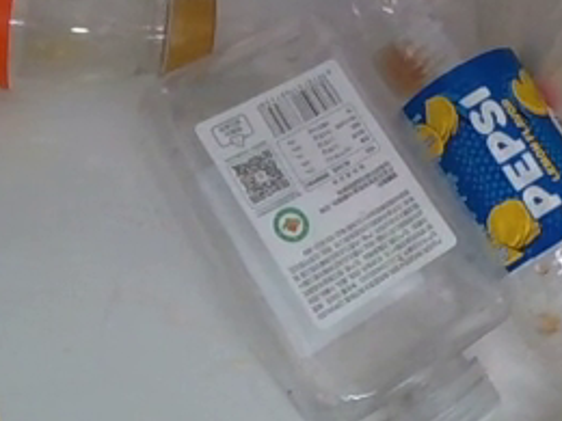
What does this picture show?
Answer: Several clear plastic containers lie on a pale surface, including one with a white printed label and one with a blue Pepsi label.
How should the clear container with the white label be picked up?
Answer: Grip it gently across its sides, since thin plastic may dent if squeezed hard.
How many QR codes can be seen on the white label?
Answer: There is one QR code on the white label.
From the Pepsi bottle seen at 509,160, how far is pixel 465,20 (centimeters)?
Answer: My estimate is 7 cm.
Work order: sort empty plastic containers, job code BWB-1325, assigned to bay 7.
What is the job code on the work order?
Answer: BWB-1325
